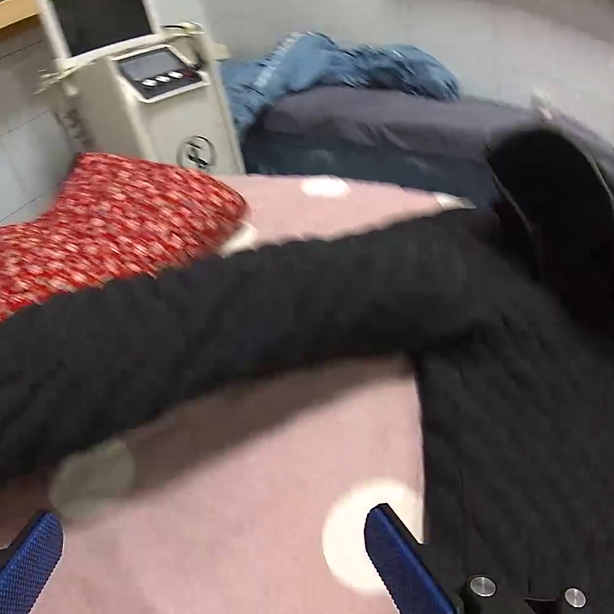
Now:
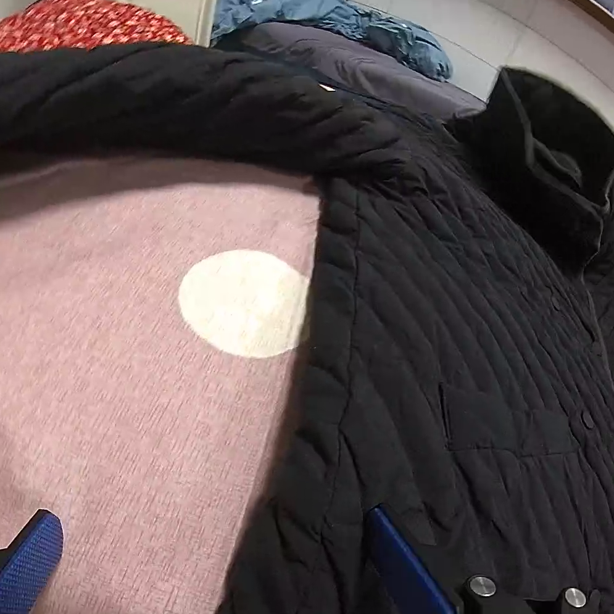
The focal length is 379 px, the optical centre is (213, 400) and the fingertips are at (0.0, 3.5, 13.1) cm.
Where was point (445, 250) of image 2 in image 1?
[536, 411]
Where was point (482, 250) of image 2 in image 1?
[569, 380]
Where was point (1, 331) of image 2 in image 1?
[194, 609]
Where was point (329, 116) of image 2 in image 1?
[410, 304]
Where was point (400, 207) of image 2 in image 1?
[489, 374]
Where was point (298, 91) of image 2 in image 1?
[382, 300]
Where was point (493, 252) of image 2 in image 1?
[578, 374]
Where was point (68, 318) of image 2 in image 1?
[244, 591]
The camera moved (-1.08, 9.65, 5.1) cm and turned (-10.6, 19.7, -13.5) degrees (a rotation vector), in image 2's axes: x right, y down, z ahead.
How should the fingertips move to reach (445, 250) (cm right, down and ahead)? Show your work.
In image 1: (536, 411)
Lens distortion: too large to triangulate
Depth ≈ 18.7 cm
Right of the camera ≈ 14.3 cm
Down from the camera ≈ -9.2 cm
Offset = (right, down, depth) - fingertips = (14.3, -9.2, 18.7) - (0.0, 3.5, 13.1) = (14.3, -12.7, 5.6) cm
Is that point where the fingertips would close? no
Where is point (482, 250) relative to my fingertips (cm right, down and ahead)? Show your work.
In image 1: (569, 380)
Lens distortion: too large to triangulate
Depth ≈ 19.8 cm
Right of the camera ≈ 18.7 cm
Down from the camera ≈ -10.4 cm
Offset = (right, down, depth) - fingertips = (18.7, -10.4, 19.8) - (0.0, 3.5, 13.1) = (18.7, -13.9, 6.7) cm
Is that point where the fingertips would close? no
